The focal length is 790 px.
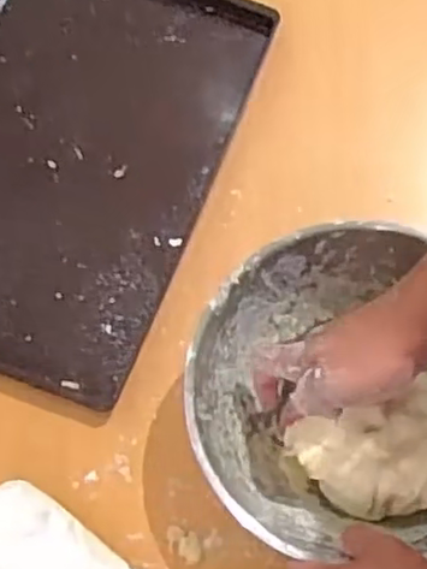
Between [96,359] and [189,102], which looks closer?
[96,359]

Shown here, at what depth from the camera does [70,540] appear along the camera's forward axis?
56.0 cm

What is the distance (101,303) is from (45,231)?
8.0 cm

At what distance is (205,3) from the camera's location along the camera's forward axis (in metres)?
0.714

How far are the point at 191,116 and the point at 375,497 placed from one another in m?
0.355

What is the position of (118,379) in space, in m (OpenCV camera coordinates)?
(-0.075, 0.076, 0.633)

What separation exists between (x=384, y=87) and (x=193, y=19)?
17.2 cm

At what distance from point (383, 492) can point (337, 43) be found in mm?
387

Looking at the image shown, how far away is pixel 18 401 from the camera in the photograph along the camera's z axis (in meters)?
0.636

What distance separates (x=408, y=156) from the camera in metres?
0.669

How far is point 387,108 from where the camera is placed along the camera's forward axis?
2.252 ft

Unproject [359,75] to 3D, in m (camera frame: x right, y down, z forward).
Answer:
(0.124, -0.175, 0.695)

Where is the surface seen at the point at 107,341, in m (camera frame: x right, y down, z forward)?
(-0.084, 0.046, 0.639)

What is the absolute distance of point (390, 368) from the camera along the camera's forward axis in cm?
47.6

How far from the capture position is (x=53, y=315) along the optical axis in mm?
645

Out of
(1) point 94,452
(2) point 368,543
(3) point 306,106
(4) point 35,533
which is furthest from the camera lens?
(3) point 306,106

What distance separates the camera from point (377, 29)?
704 mm

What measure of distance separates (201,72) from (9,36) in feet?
0.549

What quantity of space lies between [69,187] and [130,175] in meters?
0.052

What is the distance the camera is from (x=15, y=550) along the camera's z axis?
0.552 meters

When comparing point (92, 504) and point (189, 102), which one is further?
point (189, 102)

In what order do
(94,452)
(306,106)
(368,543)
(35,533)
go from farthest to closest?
(306,106), (94,452), (35,533), (368,543)
